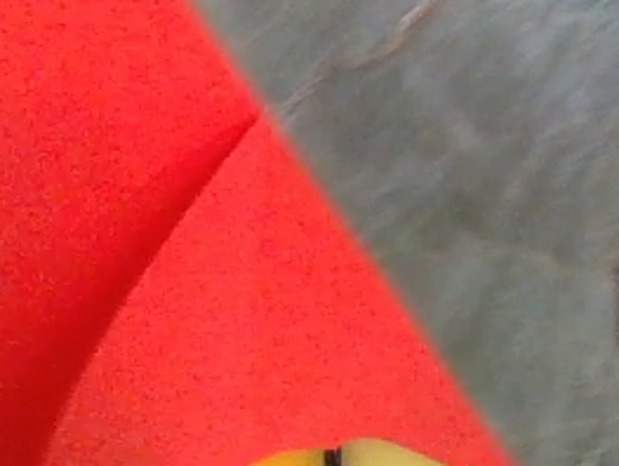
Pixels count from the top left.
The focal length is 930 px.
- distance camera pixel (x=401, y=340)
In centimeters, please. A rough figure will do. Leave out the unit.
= 16
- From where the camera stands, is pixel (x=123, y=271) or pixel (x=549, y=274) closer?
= pixel (x=123, y=271)
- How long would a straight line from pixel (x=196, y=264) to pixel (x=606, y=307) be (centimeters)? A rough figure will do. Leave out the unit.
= 9
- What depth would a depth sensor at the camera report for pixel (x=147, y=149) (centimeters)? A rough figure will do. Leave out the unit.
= 13
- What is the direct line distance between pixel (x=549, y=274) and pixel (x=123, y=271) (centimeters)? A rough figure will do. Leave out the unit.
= 9
